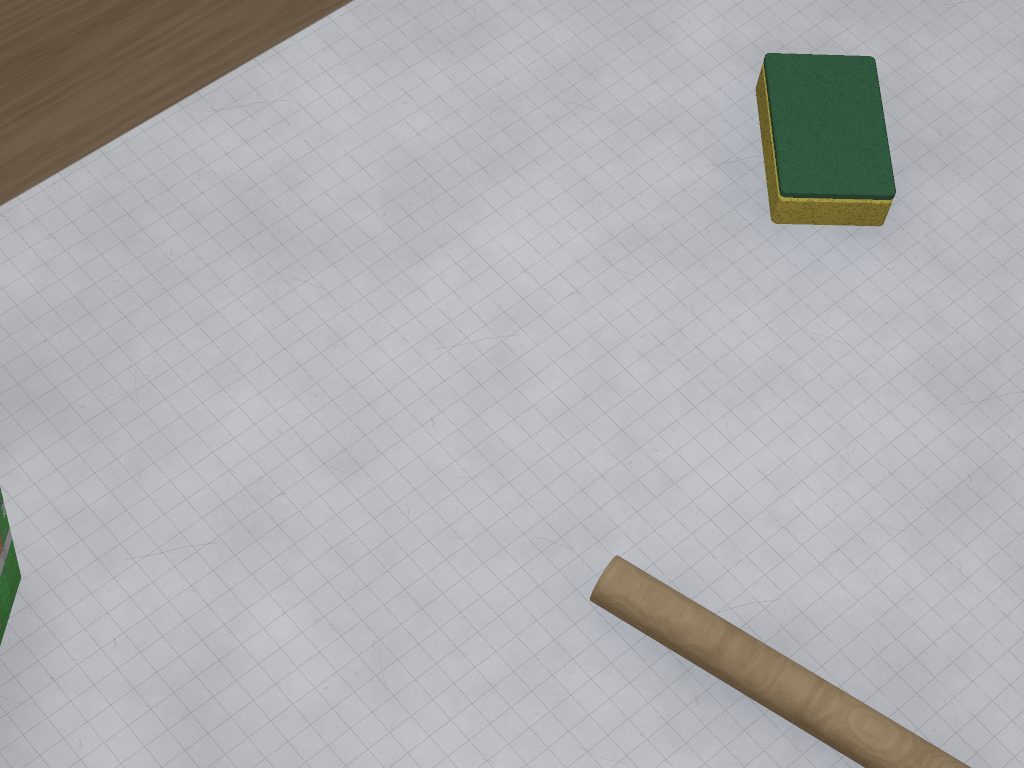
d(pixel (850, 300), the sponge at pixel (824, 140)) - 8.7cm
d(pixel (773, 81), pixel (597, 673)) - 35.1cm
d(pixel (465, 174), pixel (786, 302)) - 18.3cm
